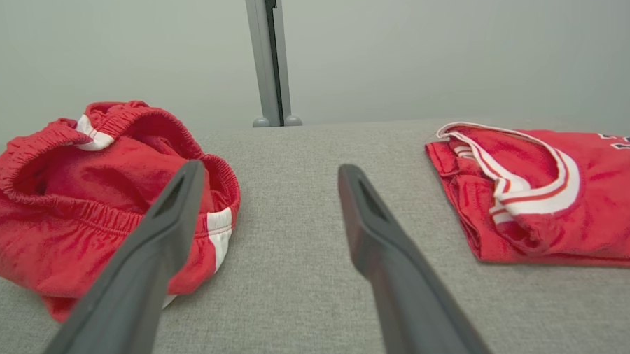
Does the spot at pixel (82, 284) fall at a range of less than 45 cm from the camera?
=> yep
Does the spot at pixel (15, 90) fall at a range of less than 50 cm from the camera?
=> nope
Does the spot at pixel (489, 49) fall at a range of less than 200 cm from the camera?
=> yep
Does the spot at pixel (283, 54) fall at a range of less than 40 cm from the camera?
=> nope
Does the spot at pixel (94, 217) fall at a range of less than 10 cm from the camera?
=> nope
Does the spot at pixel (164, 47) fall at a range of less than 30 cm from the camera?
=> nope
